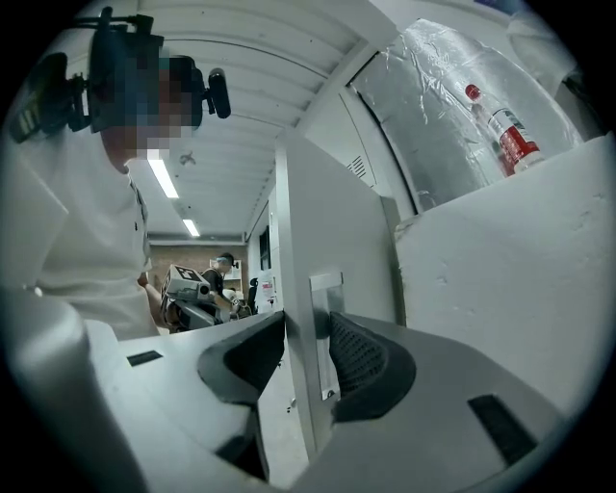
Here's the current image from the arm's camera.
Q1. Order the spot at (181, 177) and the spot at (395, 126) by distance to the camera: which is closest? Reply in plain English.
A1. Comparing the spot at (181, 177) and the spot at (395, 126), the smaller distance from the camera belongs to the spot at (395, 126).

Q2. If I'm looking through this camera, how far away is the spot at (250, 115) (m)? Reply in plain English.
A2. The spot at (250, 115) appears at a camera distance of 1.25 m.

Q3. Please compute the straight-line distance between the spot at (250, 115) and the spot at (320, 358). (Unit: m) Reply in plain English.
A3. The Euclidean distance from the spot at (250, 115) to the spot at (320, 358) measures 2.03 m.

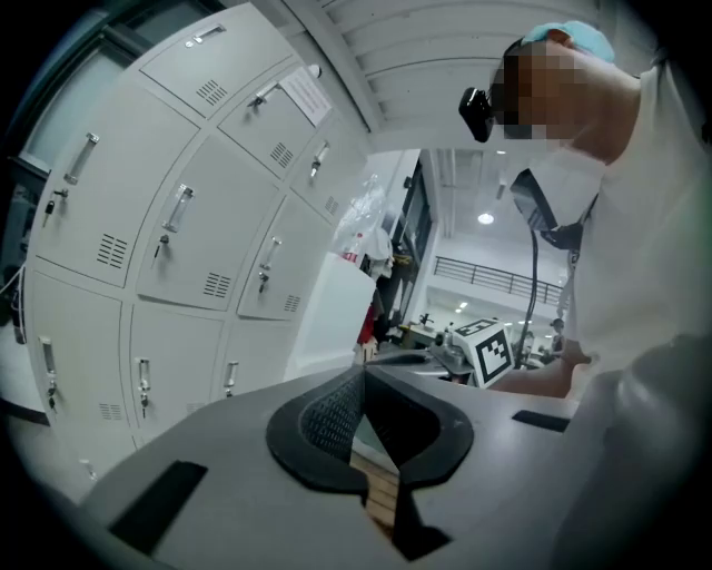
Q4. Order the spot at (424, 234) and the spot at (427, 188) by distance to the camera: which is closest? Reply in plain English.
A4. Comparing the spot at (424, 234) and the spot at (427, 188), the smaller distance from the camera belongs to the spot at (427, 188).

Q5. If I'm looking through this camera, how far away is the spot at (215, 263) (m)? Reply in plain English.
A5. The spot at (215, 263) appears at a camera distance of 0.38 m.

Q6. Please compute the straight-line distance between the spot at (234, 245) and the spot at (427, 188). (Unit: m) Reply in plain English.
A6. The Euclidean distance from the spot at (234, 245) to the spot at (427, 188) measures 5.18 m.

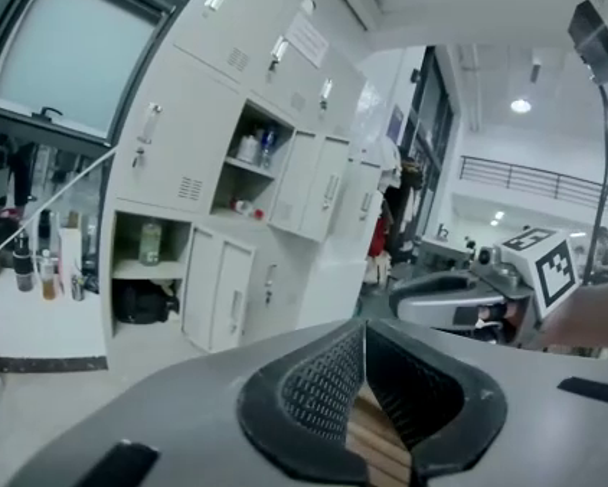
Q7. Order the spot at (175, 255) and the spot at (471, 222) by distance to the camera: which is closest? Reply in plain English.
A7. Comparing the spot at (175, 255) and the spot at (471, 222), the smaller distance from the camera belongs to the spot at (175, 255).

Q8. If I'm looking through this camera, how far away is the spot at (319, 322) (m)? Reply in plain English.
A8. The spot at (319, 322) appears at a camera distance of 1.33 m.

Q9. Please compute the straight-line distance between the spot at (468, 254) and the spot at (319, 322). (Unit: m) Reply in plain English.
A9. The Euclidean distance from the spot at (468, 254) to the spot at (319, 322) measures 1.27 m.

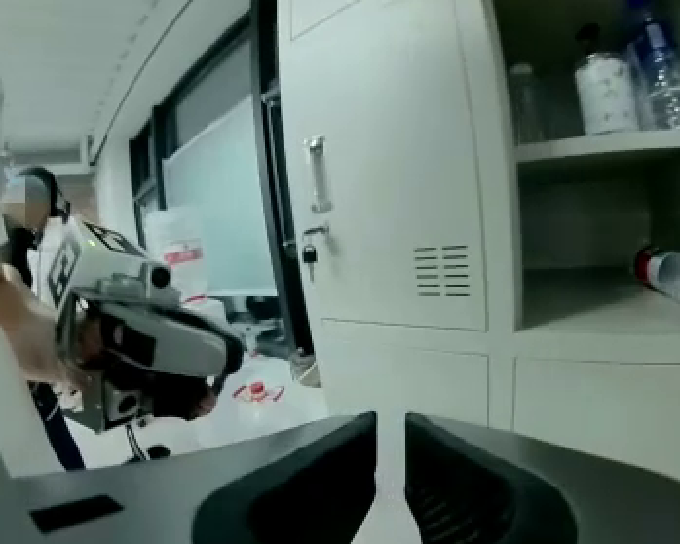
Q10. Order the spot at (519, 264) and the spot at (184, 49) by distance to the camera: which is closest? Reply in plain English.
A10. Comparing the spot at (519, 264) and the spot at (184, 49), the smaller distance from the camera belongs to the spot at (519, 264).

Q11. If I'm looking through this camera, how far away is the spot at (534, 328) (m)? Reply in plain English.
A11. The spot at (534, 328) appears at a camera distance of 0.29 m.

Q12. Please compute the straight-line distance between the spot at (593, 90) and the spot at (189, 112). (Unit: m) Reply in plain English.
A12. The Euclidean distance from the spot at (593, 90) to the spot at (189, 112) measures 2.98 m.

